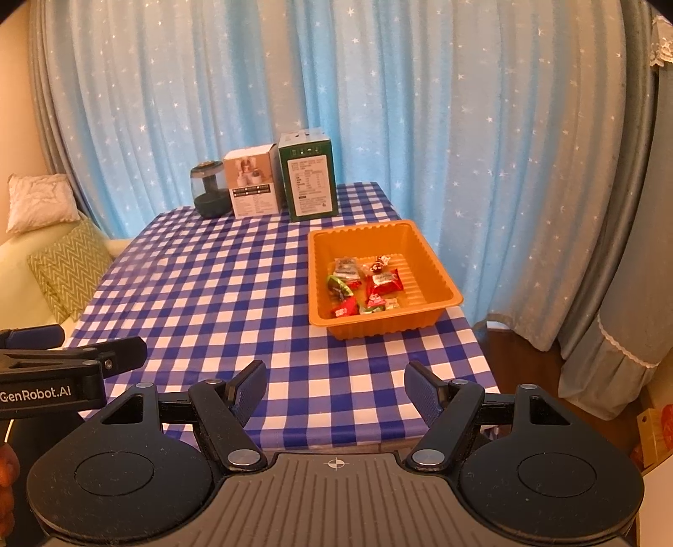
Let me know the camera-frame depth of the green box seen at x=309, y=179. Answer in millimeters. 737 millimeters
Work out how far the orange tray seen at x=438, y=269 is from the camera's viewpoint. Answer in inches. 18.8 inches
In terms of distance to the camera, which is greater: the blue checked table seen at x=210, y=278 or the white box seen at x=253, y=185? the white box
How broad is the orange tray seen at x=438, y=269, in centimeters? 21.4 centimeters
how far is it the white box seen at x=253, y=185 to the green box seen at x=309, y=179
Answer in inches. 7.1 inches
